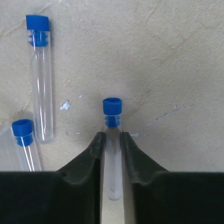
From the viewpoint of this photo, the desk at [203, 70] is 13.7 cm away.
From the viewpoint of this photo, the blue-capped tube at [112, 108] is 13.9 cm away.
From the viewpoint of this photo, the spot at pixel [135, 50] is 13.3 cm away.
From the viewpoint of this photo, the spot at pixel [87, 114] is 14.7 cm away.
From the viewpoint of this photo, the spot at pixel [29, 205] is 3.1 cm away.
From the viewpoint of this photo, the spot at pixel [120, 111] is 14.2 cm away.
